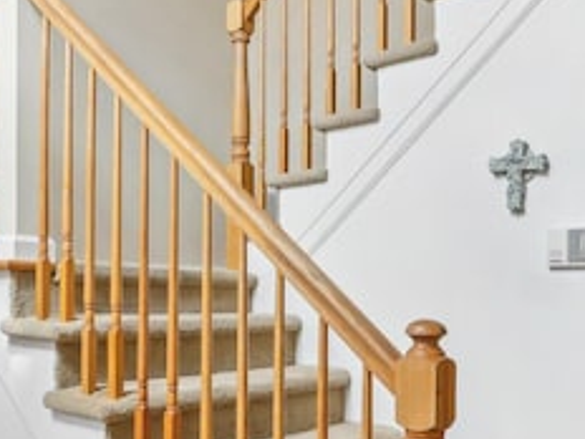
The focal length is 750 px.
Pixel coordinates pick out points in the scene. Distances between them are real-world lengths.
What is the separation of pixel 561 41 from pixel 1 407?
6.57ft

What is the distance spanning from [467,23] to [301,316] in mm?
1201

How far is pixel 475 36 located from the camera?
2.47 metres

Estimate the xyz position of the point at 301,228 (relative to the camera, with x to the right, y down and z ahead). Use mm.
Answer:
(32, 42, 2873)

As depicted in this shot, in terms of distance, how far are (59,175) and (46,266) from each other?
1.46 m

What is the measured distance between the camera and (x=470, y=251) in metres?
2.43

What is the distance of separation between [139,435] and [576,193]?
1.42m

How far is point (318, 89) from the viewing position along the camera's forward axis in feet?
13.1

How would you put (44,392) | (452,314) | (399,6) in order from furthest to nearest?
1. (399,6)
2. (452,314)
3. (44,392)

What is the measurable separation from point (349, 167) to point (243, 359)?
127 cm

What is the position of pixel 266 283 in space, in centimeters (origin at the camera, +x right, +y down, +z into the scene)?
(-11, 27, 298)

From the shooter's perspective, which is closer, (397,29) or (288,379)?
(288,379)

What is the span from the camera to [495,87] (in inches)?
95.1

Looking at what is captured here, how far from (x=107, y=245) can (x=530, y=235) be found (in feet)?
7.34

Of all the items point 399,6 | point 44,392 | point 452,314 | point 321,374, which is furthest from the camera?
point 399,6

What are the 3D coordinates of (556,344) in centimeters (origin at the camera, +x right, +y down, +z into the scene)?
(79, 38, 222)

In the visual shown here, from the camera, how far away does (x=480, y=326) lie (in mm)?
2385

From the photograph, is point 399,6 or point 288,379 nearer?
point 288,379

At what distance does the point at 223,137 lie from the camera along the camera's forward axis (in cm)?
445

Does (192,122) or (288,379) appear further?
(192,122)

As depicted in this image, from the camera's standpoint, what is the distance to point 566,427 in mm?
2190

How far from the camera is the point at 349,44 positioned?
3980mm

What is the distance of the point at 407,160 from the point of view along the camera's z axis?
8.54 ft
